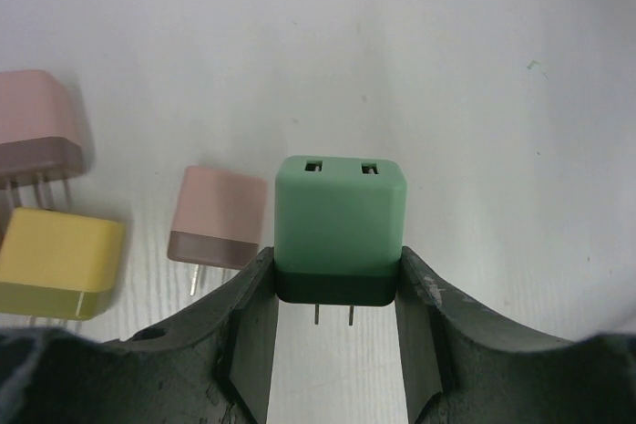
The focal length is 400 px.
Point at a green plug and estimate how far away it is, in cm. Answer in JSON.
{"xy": [341, 195], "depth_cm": 11.5}
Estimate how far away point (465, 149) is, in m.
0.247
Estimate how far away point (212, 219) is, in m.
0.181
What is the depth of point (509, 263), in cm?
24.9
